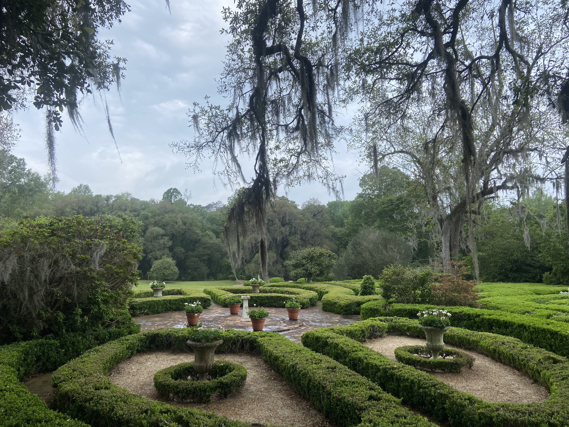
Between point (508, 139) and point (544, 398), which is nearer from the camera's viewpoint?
point (544, 398)

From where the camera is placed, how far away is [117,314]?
7.61 metres

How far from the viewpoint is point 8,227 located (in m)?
7.85

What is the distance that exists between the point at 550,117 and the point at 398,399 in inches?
347

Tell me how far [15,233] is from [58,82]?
387 cm

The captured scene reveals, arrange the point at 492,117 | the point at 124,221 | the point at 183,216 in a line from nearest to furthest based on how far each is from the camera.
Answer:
the point at 492,117
the point at 124,221
the point at 183,216

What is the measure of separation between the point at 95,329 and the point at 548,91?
28.3ft

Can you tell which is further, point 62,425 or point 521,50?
point 521,50

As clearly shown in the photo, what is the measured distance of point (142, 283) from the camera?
2817 cm

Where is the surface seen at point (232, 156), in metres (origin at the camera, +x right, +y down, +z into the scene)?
(-0.89, -0.98, 5.73)

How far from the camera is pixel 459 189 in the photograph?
517 inches

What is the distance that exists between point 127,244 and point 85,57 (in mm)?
5035

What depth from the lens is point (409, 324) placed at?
7.80 m

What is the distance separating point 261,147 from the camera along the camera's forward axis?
5449mm

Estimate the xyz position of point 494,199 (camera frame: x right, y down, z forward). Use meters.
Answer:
(9.25, -0.63, 14.70)

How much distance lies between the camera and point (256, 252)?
2830 cm

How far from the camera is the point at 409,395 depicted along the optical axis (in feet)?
14.4

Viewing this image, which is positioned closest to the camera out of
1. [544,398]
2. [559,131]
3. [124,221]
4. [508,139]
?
[544,398]

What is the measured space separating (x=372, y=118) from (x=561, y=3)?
3.41 m

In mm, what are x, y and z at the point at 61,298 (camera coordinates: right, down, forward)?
(-4130, 1575, 6156)

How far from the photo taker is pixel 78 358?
17.3 ft

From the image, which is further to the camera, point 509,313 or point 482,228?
point 482,228

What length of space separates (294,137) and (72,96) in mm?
3393
